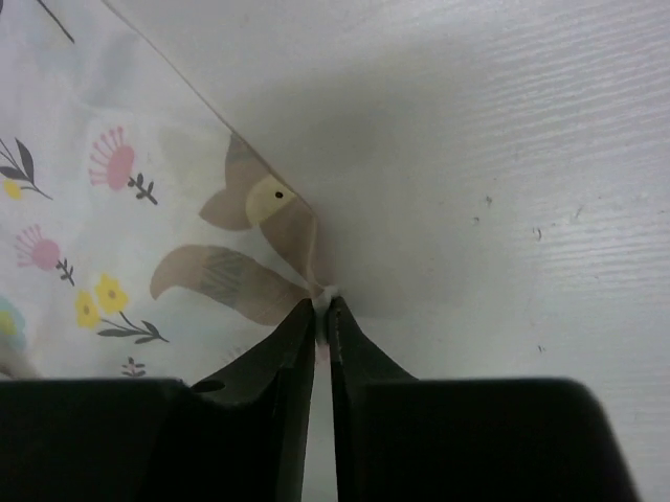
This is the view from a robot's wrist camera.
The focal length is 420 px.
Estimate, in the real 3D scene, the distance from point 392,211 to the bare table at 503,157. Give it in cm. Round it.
Around 3 cm.

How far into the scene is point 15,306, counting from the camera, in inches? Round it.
I'd estimate 7 in.

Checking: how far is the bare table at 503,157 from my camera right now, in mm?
It's about 113 mm away.

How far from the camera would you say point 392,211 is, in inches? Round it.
Maybe 5 in.

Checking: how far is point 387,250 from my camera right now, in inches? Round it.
Depth: 5 in.

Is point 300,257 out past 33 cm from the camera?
no

